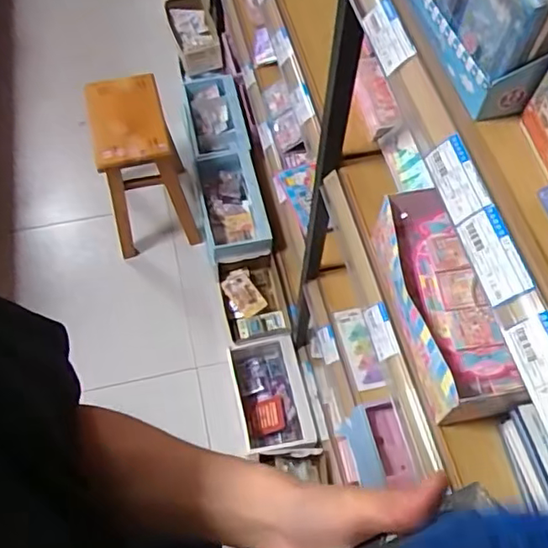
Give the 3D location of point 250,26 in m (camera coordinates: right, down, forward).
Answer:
(-0.076, -0.816, 1.901)

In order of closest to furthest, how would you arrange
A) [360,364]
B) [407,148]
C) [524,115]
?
1. [524,115]
2. [407,148]
3. [360,364]

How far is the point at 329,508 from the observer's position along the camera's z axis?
0.34 metres

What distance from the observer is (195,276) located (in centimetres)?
179.6

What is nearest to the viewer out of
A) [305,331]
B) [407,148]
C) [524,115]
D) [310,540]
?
[310,540]

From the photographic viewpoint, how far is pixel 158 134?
63.53 inches

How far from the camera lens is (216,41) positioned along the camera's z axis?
2117mm

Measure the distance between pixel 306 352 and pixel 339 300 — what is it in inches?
13.49

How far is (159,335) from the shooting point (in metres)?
1.79

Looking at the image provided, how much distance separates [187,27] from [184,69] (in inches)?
6.46

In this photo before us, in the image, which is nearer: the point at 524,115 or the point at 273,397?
the point at 524,115

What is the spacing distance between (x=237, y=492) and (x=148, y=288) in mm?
1497

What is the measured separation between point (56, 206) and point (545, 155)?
1941mm

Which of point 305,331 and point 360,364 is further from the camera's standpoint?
point 305,331

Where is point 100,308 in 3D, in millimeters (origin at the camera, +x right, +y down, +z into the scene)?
(-563, 110, 1869)

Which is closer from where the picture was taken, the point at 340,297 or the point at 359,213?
the point at 359,213

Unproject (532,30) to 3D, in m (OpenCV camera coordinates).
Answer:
(0.203, -0.191, 0.454)

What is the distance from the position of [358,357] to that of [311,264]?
236mm

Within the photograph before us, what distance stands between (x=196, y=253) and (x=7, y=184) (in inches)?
26.73

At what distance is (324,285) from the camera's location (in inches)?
50.01

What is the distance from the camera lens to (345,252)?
1289 millimetres

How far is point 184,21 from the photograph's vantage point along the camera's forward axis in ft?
7.19

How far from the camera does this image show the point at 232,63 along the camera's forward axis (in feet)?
6.67
